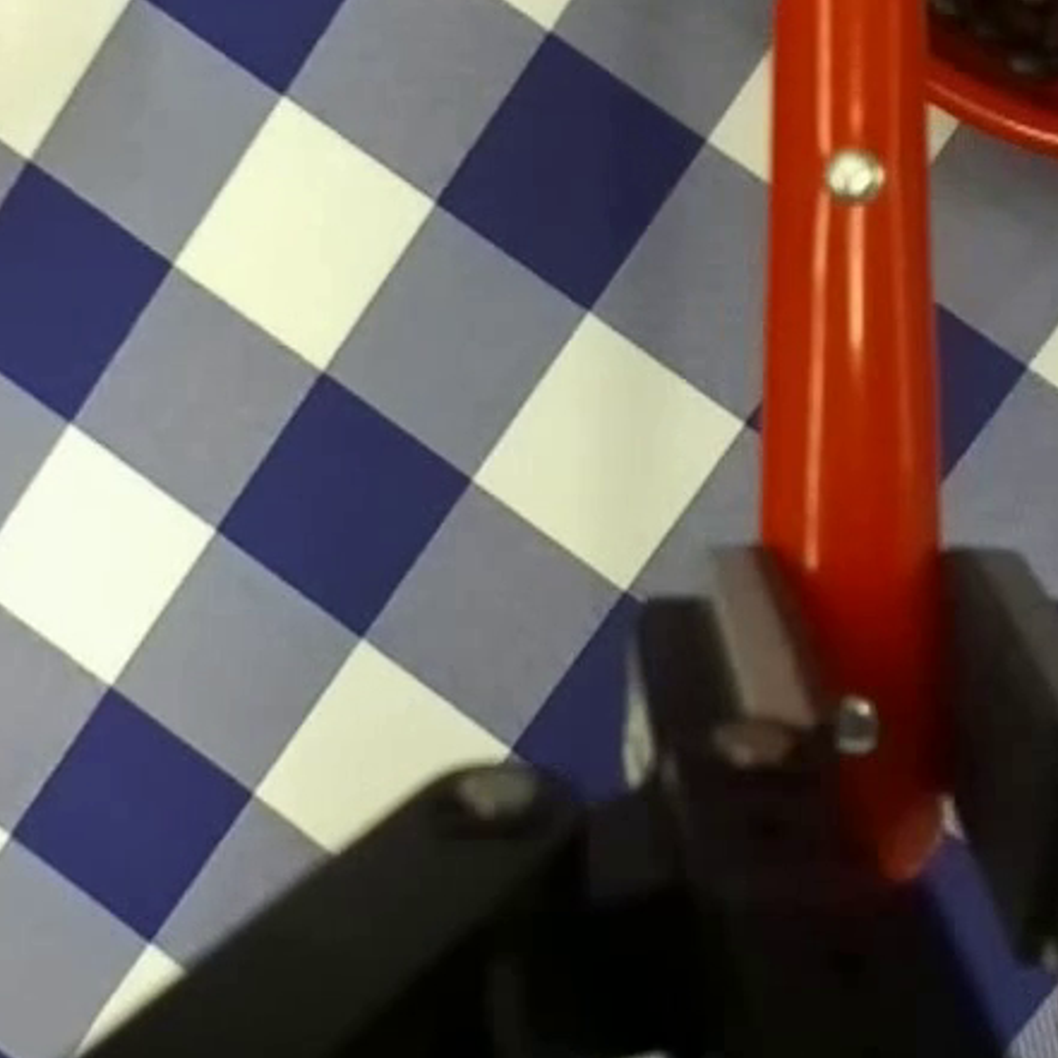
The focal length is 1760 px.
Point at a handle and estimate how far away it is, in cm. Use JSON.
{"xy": [848, 507], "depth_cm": 16.2}
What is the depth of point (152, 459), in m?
0.391
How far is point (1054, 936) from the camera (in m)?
0.141
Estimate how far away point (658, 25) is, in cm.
36.7
